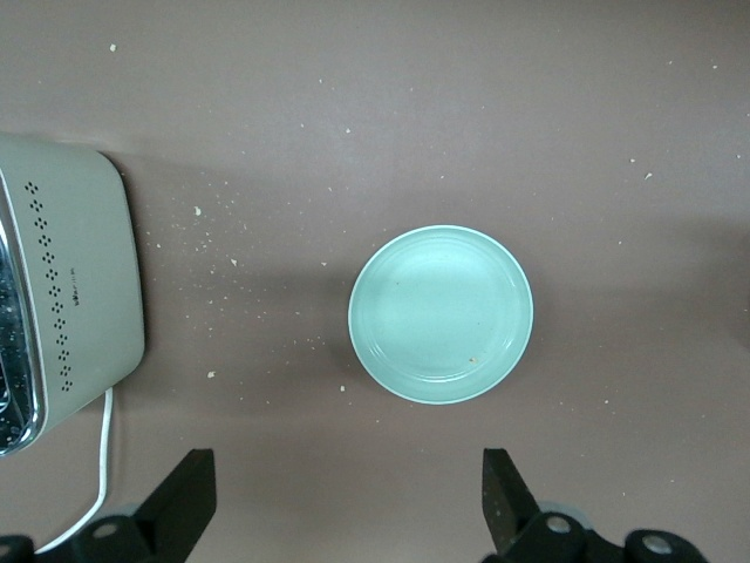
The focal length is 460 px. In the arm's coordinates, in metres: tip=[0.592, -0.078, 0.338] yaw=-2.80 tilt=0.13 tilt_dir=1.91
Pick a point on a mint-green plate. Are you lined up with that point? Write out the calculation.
Mint-green plate: pixel (441, 305)
Spot straight below the gripper: (369, 277)
Gap right in the picture ≈ 0.079 m
Gap up in the picture ≈ -0.035 m
Picture right, in the arm's axes = (cos(yaw), sin(yaw)) = (cos(-2.80), sin(-2.80)) = (-0.942, -0.335)
Picture up, in the arm's axes = (-sin(yaw), cos(yaw)) = (0.335, -0.942)
Move = gap right * picture right + gap up * picture up = 0.079 * (-0.942, -0.335) + (-0.035) * (0.335, -0.942) = (-0.086, 0.007) m
New position = tip + move = (0.592, -0.078) + (-0.086, 0.007) = (0.506, -0.071) m
Length of the move = sqrt((-0.086)^2 + 0.007^2) = 0.086 m
Lined up (within 0.02 m)? 0.086 >= 0.02, so no
